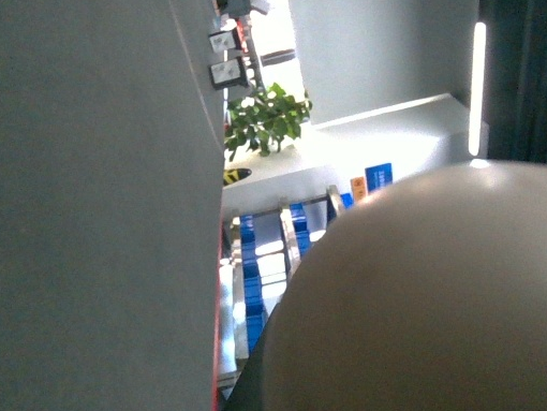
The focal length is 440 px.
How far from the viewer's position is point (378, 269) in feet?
0.237

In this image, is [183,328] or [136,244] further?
[183,328]

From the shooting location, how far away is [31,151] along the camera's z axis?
14.73 inches

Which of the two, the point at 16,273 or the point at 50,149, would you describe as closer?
the point at 16,273

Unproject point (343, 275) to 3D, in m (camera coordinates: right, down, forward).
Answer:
(0.012, 0.012, 0.076)

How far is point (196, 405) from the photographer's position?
62.9 cm

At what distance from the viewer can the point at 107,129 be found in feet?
1.826

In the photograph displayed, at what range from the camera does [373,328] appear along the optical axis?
2.69 inches

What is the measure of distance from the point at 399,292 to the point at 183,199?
804 millimetres

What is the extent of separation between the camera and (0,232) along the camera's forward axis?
30.9cm

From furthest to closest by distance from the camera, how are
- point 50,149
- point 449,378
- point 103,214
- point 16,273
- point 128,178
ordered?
point 128,178 → point 103,214 → point 50,149 → point 16,273 → point 449,378

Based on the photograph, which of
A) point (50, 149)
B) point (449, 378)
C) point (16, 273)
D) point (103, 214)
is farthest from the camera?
point (103, 214)

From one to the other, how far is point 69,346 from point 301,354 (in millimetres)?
344

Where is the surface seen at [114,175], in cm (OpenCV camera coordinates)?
(-19.9, -3.7, 54.3)

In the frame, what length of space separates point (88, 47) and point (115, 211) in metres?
0.221

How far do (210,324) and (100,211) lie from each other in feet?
1.340

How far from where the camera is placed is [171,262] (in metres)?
0.680

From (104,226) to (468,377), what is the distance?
18.54 inches

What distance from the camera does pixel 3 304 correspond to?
295mm

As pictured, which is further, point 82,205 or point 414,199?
point 82,205

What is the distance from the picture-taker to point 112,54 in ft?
2.102

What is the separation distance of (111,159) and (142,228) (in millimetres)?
104

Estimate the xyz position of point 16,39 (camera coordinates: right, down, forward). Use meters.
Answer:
(-0.233, -0.151, 0.397)
